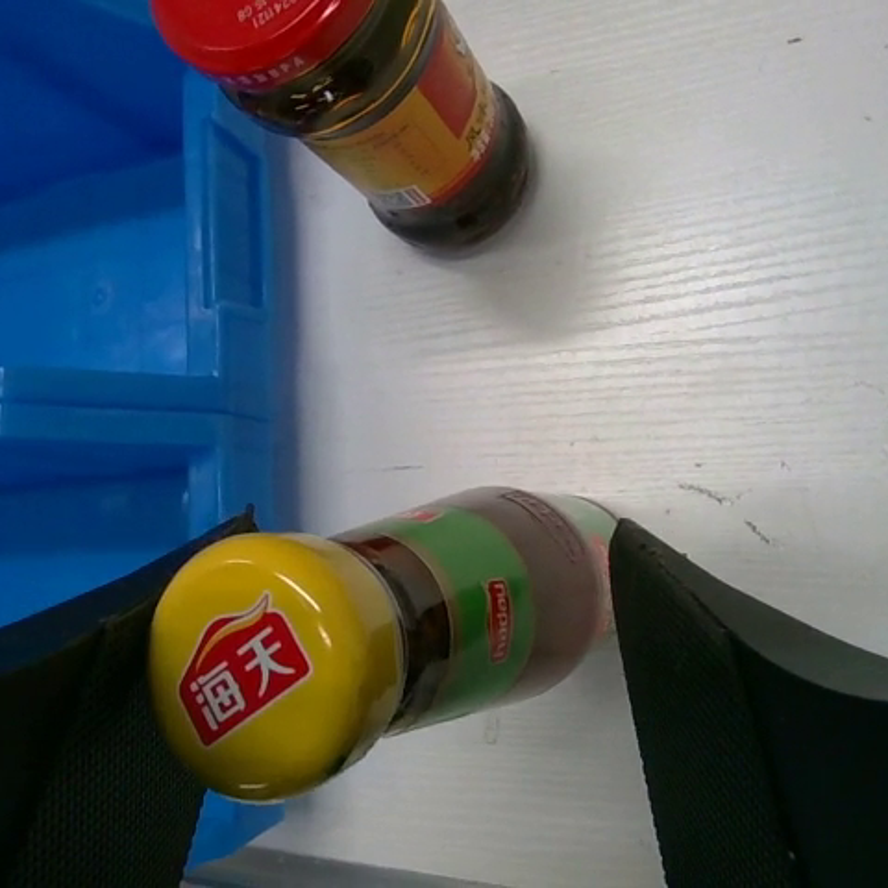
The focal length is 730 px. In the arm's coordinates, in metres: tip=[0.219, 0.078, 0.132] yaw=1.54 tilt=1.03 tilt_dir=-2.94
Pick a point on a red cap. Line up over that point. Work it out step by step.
Red cap: at (250, 45)
Going straight down, the gripper lands at: (432, 535)
Error right in the image ≈ -0.042 m
Error up in the image ≈ 0.111 m
Image right, in the arm's axes = (cos(yaw), sin(yaw)) = (cos(1.54), sin(1.54)) = (0.031, 1.000)
Image up, in the arm's axes = (-sin(yaw), cos(yaw)) = (-1.000, 0.031)
Move = error right · image right + error up · image up = -0.042 · (0.031, 1.000) + 0.111 · (-1.000, 0.031) = (-0.112, -0.039) m
Goal = tip + move = (0.219, 0.078) + (-0.112, -0.039) = (0.107, 0.039) m
Distance to move = √((-0.112)² + (-0.039)²) = 0.119 m
Lined up already (within 0.02 m)? 0.119 ≥ 0.02, so no
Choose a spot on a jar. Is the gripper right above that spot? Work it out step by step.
Jar: at (374, 82)
Going straight down, the gripper lands at: (432, 535)
Error right in the image ≈ -0.025 m
Error up in the image ≈ 0.114 m
Image right, in the arm's axes = (cos(yaw), sin(yaw)) = (cos(1.54), sin(1.54)) = (0.031, 1.000)
Image up, in the arm's axes = (-sin(yaw), cos(yaw)) = (-1.000, 0.031)
Move = error right · image right + error up · image up = -0.025 · (0.031, 1.000) + 0.114 · (-1.000, 0.031) = (-0.115, -0.021) m
Goal = tip + move = (0.219, 0.078) + (-0.115, -0.021) = (0.104, 0.057) m
Distance to move = √((-0.115)² + (-0.021)²) = 0.117 m
Lined up (within 0.02 m)? 0.117 ≥ 0.02, so no
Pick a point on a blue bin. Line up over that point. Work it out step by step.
Blue bin: at (82, 309)
Going straight down, the gripper lands at: (432, 535)
Error right in the image ≈ -0.242 m
Error up in the image ≈ 0.108 m
Image right, in the arm's axes = (cos(yaw), sin(yaw)) = (cos(1.54), sin(1.54)) = (0.031, 1.000)
Image up, in the arm's axes = (-sin(yaw), cos(yaw)) = (-1.000, 0.031)
Move = error right · image right + error up · image up = -0.242 · (0.031, 1.000) + 0.108 · (-1.000, 0.031) = (-0.116, -0.239) m
Goal = tip + move = (0.219, 0.078) + (-0.116, -0.239) = (0.103, -0.161) m
Distance to move = √((-0.116)² + (-0.239)²) = 0.266 m
Lined up already (within 0.02 m)? 0.266 ≥ 0.02, so no
